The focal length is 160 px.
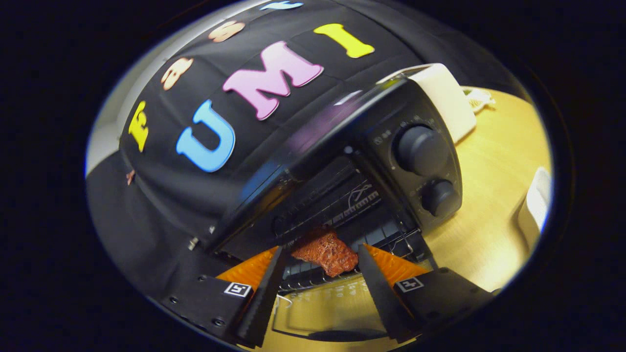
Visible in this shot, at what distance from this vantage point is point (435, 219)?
0.430ft

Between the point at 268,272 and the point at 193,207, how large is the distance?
884 millimetres

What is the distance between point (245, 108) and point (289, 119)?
19.8 cm

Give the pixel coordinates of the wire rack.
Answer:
(391,239)

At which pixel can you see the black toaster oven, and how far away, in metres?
(371, 127), 0.083 metres

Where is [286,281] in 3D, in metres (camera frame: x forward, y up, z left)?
(0.221, -0.195, 0.053)

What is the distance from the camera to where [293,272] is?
0.239 metres

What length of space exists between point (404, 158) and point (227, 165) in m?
0.726

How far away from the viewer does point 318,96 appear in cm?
54.4

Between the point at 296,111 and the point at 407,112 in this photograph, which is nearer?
the point at 407,112

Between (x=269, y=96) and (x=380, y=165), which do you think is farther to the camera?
(x=269, y=96)

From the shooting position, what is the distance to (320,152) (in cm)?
9.2

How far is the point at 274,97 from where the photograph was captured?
0.539 meters

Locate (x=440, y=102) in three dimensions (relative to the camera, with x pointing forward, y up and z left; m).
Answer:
(0.158, 0.141, -0.188)

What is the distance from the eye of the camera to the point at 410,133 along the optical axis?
0.264ft

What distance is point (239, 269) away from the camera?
0.091 m

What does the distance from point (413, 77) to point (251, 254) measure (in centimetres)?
40.7

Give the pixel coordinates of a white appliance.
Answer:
(445, 93)

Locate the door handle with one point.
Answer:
[338,336]

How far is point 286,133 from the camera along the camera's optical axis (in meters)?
0.607

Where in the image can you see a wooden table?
(489,161)

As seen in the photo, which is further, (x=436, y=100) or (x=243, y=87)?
(x=243, y=87)
